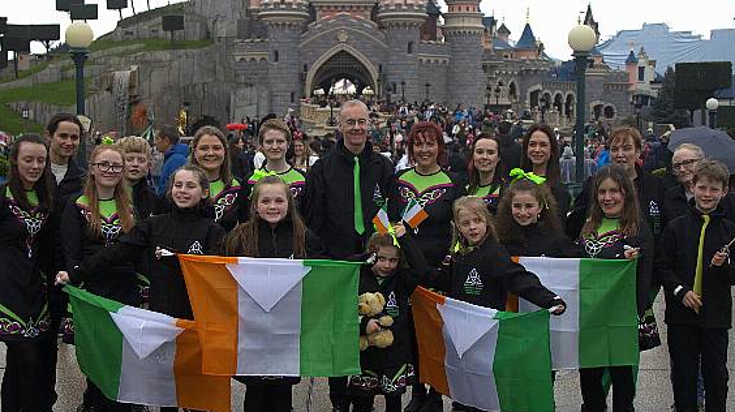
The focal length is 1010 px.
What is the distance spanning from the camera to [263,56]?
58275 millimetres

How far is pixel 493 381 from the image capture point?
534 cm

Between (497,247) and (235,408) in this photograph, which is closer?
(497,247)

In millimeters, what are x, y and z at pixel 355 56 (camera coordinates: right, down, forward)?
(-707, -8532, 57918)

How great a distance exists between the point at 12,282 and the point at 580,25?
419 inches

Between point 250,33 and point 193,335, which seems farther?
point 250,33

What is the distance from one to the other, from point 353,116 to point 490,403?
1.88 meters

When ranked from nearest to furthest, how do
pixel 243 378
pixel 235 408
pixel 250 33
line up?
1. pixel 243 378
2. pixel 235 408
3. pixel 250 33

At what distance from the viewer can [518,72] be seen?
75338 millimetres

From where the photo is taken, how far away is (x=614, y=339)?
561 cm

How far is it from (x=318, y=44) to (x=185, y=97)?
8.47 m

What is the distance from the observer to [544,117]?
62.4m

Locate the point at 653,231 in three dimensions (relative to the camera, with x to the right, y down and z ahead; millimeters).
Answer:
(1790, 159, 6350)

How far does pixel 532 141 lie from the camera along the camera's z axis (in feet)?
21.3

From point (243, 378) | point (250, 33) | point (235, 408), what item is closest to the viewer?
point (243, 378)

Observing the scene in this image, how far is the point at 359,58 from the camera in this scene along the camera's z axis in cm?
5801

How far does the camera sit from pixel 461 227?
5.43 metres

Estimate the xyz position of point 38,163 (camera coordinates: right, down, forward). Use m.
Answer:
(-1.81, -0.23, 5.60)

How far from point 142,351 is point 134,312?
0.21m

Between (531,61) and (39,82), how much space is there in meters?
37.2

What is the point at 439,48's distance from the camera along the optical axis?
60.1 metres

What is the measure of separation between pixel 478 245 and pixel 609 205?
0.81m

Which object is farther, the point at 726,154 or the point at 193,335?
the point at 726,154
